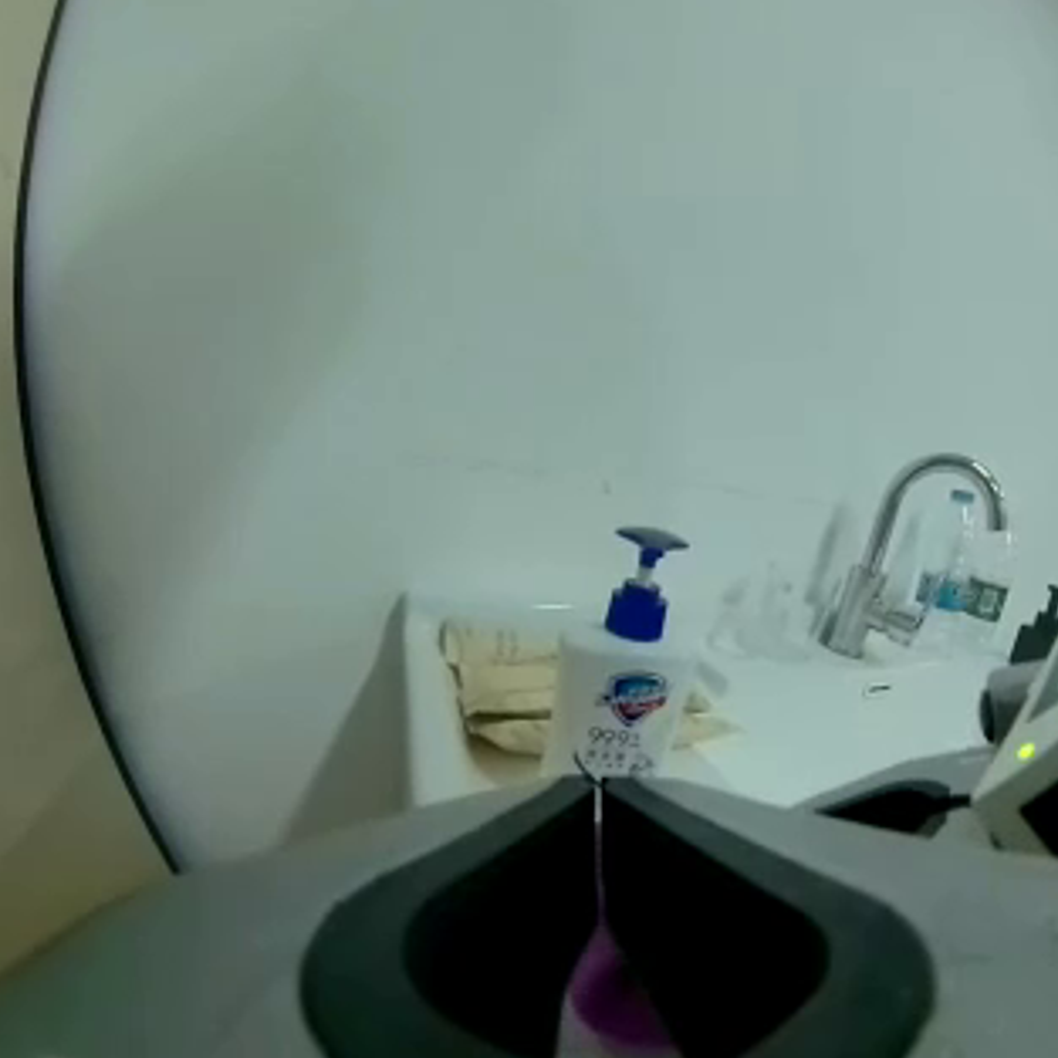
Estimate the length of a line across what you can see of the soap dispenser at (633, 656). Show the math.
Physical size ≈ 7.3 cm
Edges: (561, 645), (695, 667)
Size in pixels = √((695 − 561)² + (667 − 645)²) = 136 px
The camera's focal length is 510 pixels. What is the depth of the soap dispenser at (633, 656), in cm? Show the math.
Depth = focal length × physical size / size in pixels = 510 × 7.3 / 136 = 27.4 cm
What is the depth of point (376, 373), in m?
0.403
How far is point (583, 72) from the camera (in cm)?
39.7
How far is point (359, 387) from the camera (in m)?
0.400
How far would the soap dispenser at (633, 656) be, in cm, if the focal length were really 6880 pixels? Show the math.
Depth = focal length × physical size / size in pixels = 6880 × 7.3 / 136 = 369.3 cm
